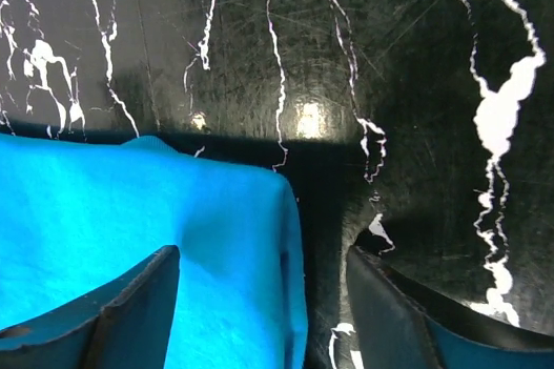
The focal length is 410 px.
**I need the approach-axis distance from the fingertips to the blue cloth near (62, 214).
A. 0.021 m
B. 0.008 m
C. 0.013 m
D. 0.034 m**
D

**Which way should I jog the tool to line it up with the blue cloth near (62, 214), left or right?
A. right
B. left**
B

